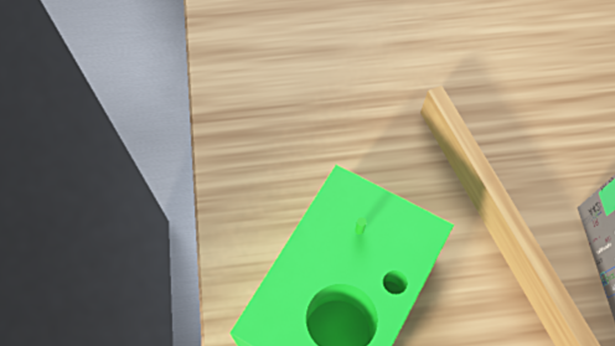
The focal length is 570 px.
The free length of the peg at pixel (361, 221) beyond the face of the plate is 0.012 m.
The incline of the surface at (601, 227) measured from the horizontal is 90°.
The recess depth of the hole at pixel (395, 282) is 0.019 m.
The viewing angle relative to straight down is 27°.
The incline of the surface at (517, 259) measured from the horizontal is 90°.
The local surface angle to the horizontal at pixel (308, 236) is 0°.
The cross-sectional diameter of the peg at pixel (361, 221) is 0.005 m.
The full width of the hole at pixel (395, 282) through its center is 0.012 m.
